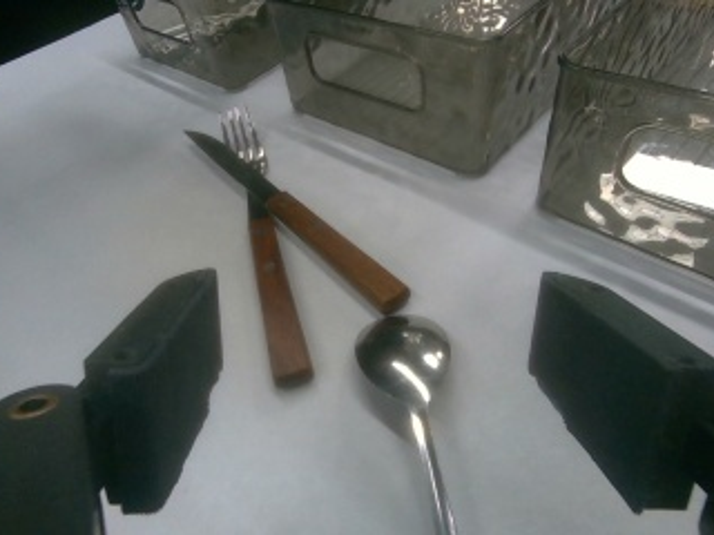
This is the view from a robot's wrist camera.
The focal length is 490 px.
> Compute the depth of the spot at pixel (210, 264) in camera coordinates. A rough figure will do.
About 25 centimeters from the camera.
> Tell me whether the spot at pixel (3, 333) is closer to the camera than the spot at pixel (616, 420). (yes/no)
No.
> Estimate the camera's range to the spot at pixel (181, 268). A rough figure will do.
I'd estimate 25 centimeters.
> What's nearer the camera in this picture, the spot at pixel (148, 364) or the spot at pixel (396, 484)?
The spot at pixel (148, 364) is closer to the camera.
